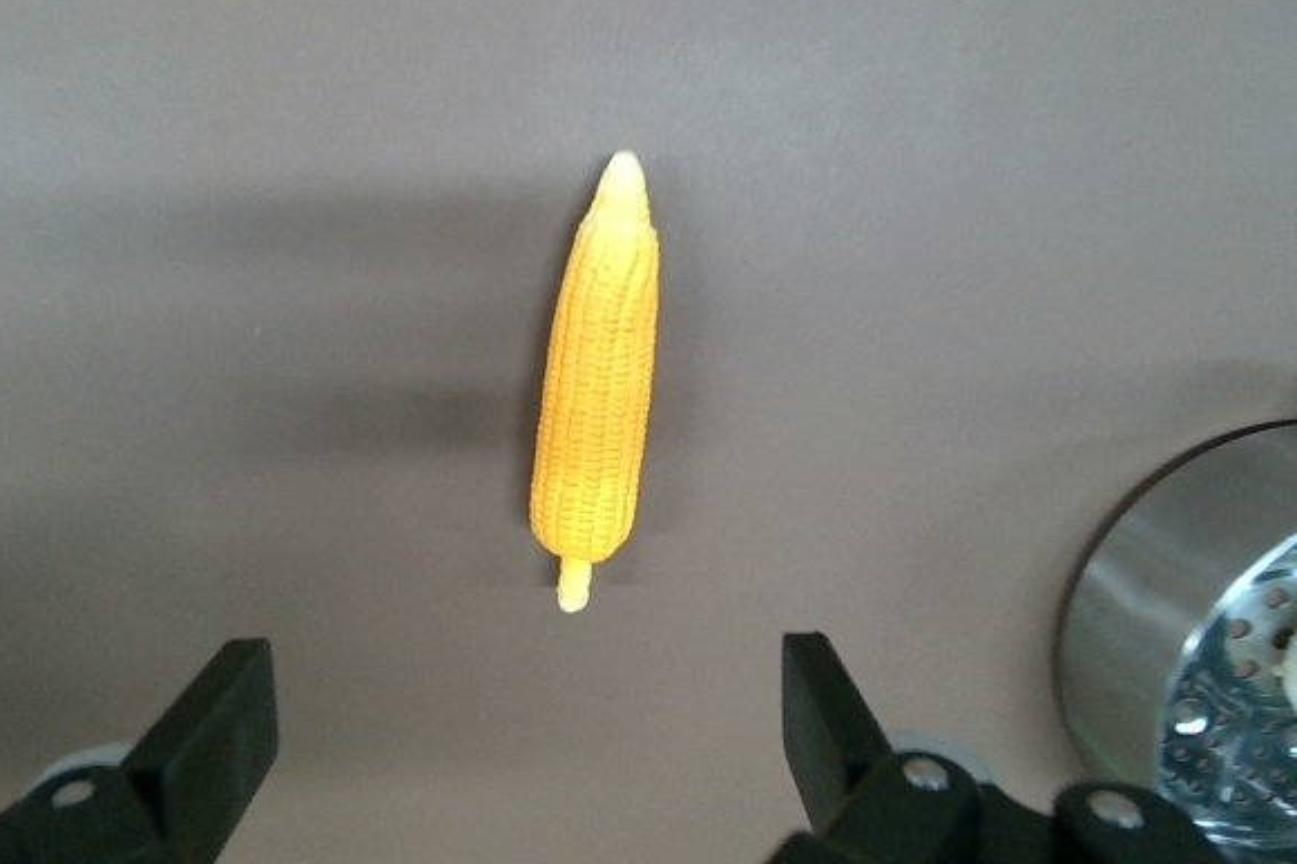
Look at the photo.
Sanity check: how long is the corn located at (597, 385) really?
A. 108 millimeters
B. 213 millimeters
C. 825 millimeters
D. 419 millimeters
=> B. 213 millimeters
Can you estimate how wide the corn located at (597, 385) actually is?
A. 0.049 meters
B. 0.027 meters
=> A. 0.049 meters
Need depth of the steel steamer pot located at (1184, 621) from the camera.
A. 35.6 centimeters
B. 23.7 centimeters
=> A. 35.6 centimeters
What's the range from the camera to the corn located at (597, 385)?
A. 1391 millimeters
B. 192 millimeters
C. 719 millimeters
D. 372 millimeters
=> D. 372 millimeters
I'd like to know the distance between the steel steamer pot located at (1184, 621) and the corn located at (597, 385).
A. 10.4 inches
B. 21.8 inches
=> A. 10.4 inches
